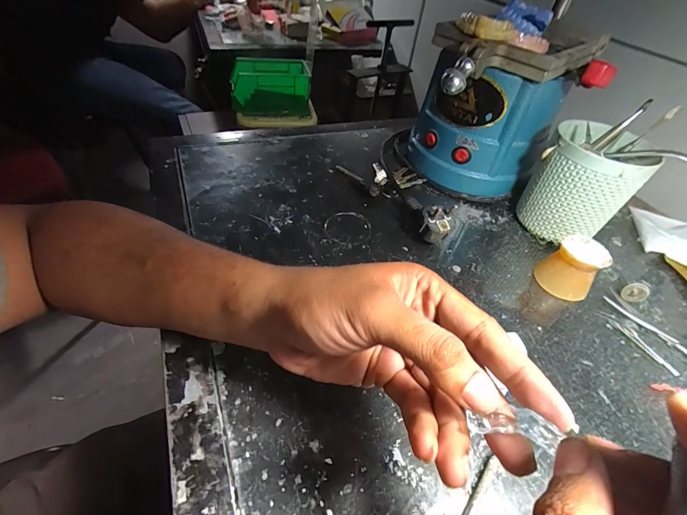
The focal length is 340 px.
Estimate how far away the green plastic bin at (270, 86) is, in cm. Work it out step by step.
Endpoints: (231, 86), (310, 86)
Physical size ≈ 18.0 cm
Size in pixels = 310 − 231 = 79 px
Distance = focal length × physical size / size in pixels = 340 × 18.0 / 79 = 77.5 cm
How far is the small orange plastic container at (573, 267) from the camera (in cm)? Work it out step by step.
Endpoints: (595, 240), (551, 295)
Physical size ≈ 7.0 cm
Size in pixels = √((595 − 551)² + (295 − 240)²) = 70 px
Distance = focal length × physical size / size in pixels = 340 × 7.0 / 70 = 34.0 cm
